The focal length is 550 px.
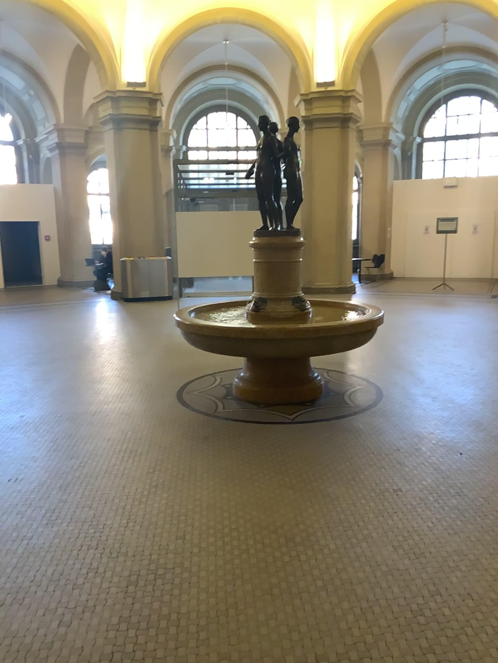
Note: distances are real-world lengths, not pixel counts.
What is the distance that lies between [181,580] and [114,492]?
0.99 meters

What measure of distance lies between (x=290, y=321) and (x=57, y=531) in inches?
97.8

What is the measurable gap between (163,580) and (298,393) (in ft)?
8.91

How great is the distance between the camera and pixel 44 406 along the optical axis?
4832 millimetres

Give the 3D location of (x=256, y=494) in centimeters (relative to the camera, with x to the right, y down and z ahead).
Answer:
(5, 100, 323)

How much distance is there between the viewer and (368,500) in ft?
10.3

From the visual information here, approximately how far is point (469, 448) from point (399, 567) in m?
1.57

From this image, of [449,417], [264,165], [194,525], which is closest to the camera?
[194,525]

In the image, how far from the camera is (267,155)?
194 inches

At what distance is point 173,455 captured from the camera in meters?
3.81

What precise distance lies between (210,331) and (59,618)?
2646mm

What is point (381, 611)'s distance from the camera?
2227 mm

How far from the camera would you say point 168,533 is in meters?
2.82

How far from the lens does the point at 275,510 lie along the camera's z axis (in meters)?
3.05

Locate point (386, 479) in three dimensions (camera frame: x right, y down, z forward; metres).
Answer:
(0.85, 0.96, 3.39)

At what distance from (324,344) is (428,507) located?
1.68 metres

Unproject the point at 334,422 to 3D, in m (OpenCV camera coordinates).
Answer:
(0.70, 0.79, 4.44)

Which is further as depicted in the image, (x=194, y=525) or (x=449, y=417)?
(x=449, y=417)

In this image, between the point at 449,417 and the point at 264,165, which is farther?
the point at 264,165

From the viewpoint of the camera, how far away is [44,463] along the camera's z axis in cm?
369

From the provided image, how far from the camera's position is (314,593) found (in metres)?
2.34

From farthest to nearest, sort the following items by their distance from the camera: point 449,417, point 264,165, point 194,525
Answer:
point 264,165, point 449,417, point 194,525

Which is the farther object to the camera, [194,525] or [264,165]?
[264,165]
